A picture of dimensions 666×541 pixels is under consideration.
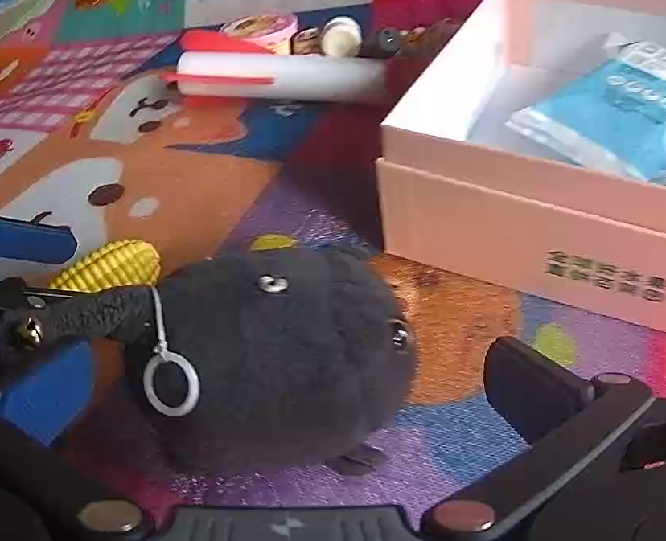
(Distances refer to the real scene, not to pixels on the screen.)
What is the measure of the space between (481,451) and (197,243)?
0.561 ft

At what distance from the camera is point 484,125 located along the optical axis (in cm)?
32.8

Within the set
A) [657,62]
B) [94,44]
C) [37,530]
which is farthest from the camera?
[94,44]

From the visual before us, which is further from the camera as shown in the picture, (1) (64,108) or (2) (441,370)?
(1) (64,108)

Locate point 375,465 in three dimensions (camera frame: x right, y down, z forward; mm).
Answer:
(15, 67, 198)

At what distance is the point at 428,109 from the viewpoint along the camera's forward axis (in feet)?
0.855

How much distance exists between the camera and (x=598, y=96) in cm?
26.8

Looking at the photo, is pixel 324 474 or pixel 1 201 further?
pixel 1 201

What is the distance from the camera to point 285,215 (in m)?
0.303

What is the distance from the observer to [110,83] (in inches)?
18.23

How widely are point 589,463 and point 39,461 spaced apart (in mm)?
70

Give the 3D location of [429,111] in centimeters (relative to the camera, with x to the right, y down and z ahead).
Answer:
(4.5, -7.2, 26.4)

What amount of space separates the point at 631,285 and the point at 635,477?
0.544ft

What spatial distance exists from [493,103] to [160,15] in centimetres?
37.0

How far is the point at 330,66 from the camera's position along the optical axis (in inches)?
14.21

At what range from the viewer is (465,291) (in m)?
0.251

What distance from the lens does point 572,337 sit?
0.737ft
